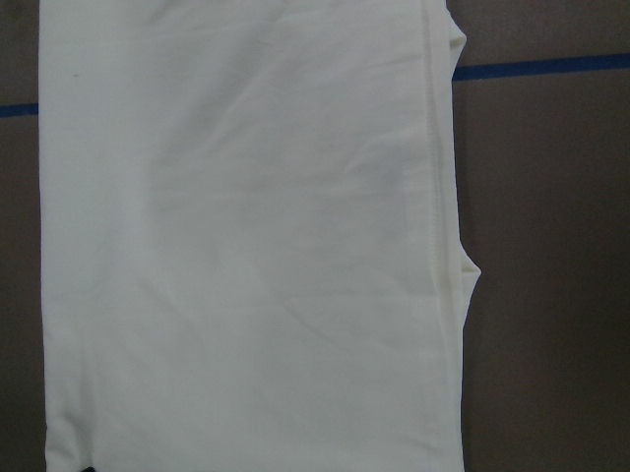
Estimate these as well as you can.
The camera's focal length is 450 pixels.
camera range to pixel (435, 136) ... 31.8 centimetres.
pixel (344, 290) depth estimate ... 32.4 centimetres.
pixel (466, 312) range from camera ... 31.0 centimetres.
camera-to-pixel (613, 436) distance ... 29.5 centimetres.
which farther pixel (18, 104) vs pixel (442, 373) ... Pixel (18, 104).
